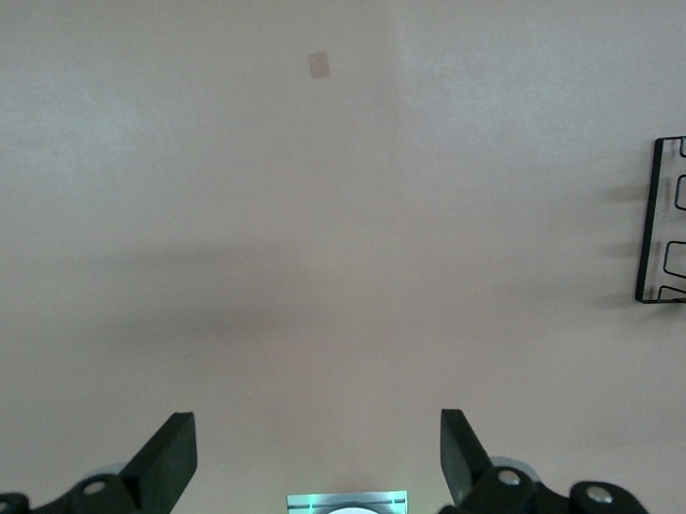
> From this vantage point, how far off is point x=489, y=16? Answer in a sentence.
The range from the camera to point x=489, y=16 is 0.505 meters.
> Depth of point x=318, y=211 from the viewer? Answer in a sentence.
The estimated depth of point x=318, y=211 from the camera is 0.561 meters.
> Depth estimate for point x=271, y=296, please. Answer in a sentence.
The range from the camera to point x=271, y=296 is 0.588 meters.
> At what distance from the camera does point x=36, y=176 appear? Answer in a sentence.
Point x=36, y=176 lies at roughly 0.550 meters from the camera.
